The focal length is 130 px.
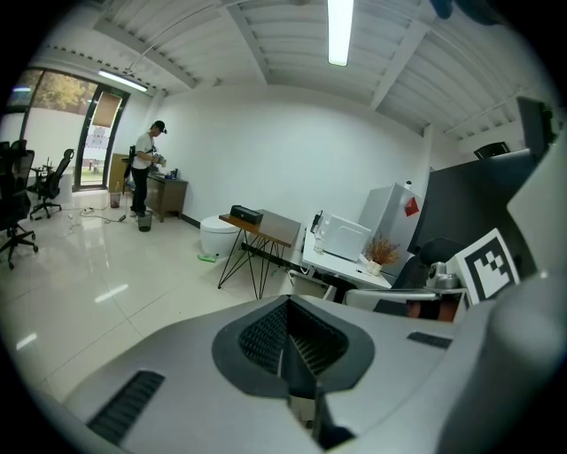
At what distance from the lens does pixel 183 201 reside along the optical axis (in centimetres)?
212.2

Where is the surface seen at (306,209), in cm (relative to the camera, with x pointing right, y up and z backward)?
(26.8, 25.4, -175.8)

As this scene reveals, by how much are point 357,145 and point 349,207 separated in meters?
0.847

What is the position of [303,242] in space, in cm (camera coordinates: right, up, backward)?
(24.6, -19.4, -186.6)

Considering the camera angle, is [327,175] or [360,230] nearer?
[360,230]

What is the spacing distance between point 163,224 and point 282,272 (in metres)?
2.074

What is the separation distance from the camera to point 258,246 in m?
1.981

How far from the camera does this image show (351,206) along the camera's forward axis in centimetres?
163.1

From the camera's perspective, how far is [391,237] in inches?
41.83

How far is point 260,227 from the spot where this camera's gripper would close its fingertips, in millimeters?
942

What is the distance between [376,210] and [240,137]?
81.49 inches

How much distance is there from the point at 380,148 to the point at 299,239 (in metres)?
1.694

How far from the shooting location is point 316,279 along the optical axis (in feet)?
5.882

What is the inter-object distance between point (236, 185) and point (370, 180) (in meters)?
1.872

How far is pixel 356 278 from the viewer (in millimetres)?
664

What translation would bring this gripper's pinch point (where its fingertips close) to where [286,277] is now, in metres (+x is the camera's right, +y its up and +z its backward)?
(0.000, -0.608, -1.624)

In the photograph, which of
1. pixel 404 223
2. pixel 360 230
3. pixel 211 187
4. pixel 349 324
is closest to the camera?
pixel 349 324

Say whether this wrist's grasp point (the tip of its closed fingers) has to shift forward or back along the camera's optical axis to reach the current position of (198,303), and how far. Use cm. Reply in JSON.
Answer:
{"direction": "forward", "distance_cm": 81.3}

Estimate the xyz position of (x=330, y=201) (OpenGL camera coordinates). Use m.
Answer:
(0.585, 0.353, -1.676)

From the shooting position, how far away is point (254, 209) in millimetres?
1896

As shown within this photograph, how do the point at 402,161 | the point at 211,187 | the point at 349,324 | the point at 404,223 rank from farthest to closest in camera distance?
the point at 211,187, the point at 402,161, the point at 404,223, the point at 349,324

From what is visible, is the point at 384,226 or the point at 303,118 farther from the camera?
the point at 303,118

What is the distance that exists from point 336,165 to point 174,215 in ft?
9.737

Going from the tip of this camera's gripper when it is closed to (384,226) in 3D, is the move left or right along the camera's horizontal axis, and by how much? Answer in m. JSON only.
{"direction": "right", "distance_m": 0.893}

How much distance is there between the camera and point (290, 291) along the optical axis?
1493 mm

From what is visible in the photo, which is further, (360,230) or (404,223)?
(404,223)

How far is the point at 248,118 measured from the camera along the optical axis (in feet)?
5.467
